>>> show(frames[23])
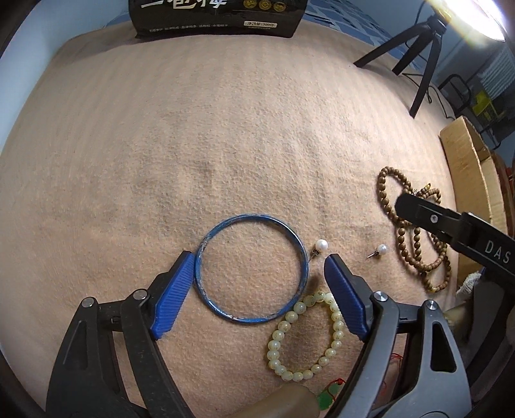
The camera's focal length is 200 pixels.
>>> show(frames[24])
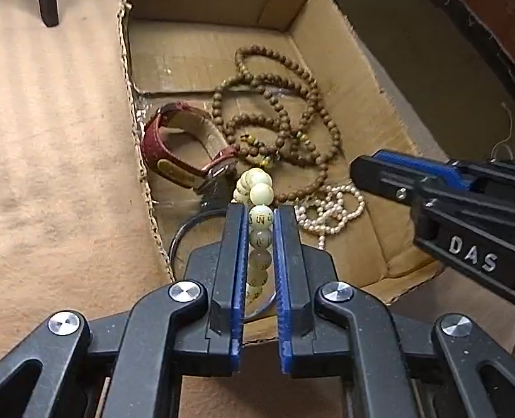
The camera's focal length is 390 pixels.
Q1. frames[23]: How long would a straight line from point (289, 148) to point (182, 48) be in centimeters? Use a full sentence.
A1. As the crow flies, point (289, 148) to point (182, 48) is 18.7 cm.

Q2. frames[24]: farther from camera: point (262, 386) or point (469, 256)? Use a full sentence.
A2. Comparing how far point (262, 386) and point (469, 256) are from the camera, the farther is point (262, 386).

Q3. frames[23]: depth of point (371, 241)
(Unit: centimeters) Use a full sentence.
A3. The z-distance from the camera to point (371, 241) is 13.4 cm.

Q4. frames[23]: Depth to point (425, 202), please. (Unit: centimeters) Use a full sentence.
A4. The picture puts point (425, 202) at a depth of 9.9 cm.

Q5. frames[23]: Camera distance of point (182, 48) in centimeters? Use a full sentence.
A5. The distance from the camera to point (182, 48) comes out to 17.2 cm.

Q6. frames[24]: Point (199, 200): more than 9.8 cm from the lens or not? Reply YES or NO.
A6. YES.

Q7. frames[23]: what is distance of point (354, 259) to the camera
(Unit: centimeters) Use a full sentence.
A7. The distance between the lens and point (354, 259) is 12.7 cm.

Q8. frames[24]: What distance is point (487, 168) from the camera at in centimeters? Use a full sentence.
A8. Point (487, 168) lies at roughly 16.9 cm from the camera.

